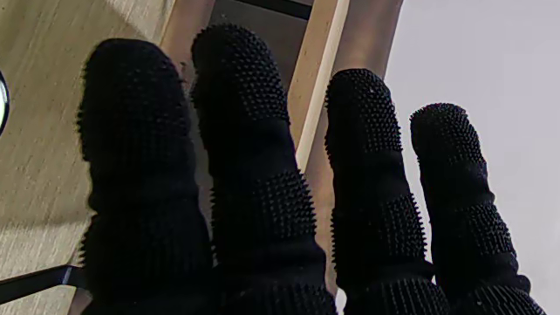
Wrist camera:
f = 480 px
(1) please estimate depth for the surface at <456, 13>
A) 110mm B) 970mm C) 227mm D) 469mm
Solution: D
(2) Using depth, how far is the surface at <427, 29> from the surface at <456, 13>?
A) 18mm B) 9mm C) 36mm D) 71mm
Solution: C
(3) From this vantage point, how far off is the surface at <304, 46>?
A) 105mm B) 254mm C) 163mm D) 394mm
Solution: B
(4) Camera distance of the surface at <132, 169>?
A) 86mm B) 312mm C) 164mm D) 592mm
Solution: A
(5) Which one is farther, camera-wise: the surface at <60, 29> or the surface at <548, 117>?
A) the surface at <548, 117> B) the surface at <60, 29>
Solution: A
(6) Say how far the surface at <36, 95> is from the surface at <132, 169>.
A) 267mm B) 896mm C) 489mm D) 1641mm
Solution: A
